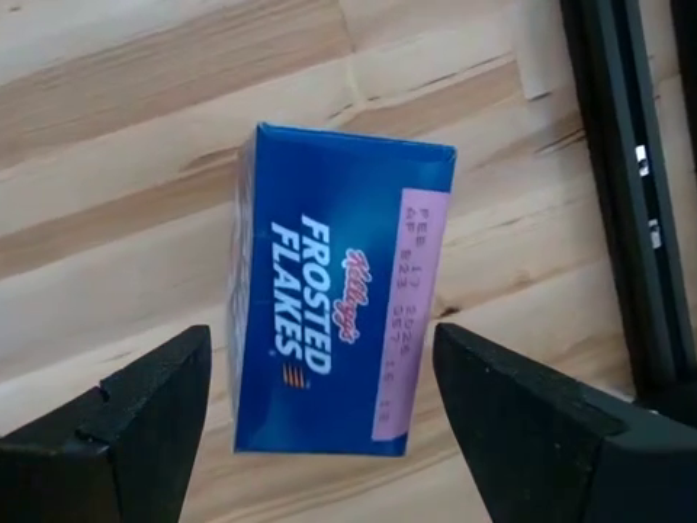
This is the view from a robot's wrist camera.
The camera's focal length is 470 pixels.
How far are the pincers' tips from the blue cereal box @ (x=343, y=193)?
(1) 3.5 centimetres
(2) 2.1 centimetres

(1)

